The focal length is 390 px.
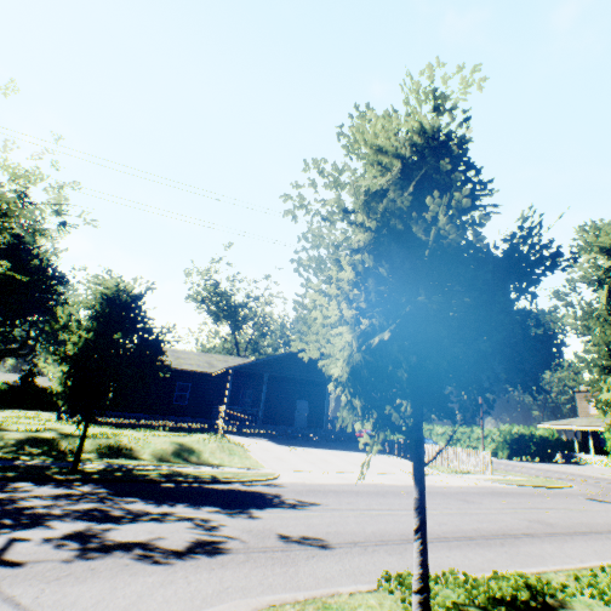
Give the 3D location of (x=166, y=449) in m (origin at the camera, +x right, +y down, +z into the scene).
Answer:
(-6.27, 6.49, 18.86)

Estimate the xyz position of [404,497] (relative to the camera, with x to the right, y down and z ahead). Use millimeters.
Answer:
(3282, 6211, 13009)

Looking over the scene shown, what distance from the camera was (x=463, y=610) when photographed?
4.79 meters

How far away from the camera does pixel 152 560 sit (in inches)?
243

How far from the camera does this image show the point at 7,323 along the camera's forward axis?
78.1 metres

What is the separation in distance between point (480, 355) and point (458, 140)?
9.95 ft

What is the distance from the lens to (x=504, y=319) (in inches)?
178

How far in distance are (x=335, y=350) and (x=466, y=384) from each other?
1775mm

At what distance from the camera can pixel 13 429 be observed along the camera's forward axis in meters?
19.6

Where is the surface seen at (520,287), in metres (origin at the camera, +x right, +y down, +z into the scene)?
(2.99, -0.25, 5.18)

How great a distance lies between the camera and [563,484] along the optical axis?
1978cm

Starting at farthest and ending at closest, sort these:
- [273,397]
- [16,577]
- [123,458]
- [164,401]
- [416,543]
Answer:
[273,397] > [164,401] > [123,458] > [16,577] > [416,543]

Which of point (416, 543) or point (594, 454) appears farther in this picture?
point (594, 454)

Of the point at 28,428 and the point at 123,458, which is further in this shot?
the point at 28,428

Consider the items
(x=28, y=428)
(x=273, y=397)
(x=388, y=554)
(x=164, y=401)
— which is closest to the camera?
(x=388, y=554)

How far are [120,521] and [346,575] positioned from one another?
4.57m

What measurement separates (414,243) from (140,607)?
525cm

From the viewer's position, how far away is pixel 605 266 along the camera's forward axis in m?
8.14

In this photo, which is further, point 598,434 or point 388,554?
point 598,434

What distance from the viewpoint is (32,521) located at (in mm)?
7737

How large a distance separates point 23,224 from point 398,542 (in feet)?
82.3

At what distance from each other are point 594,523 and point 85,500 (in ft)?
44.7

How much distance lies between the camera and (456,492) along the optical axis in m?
14.9
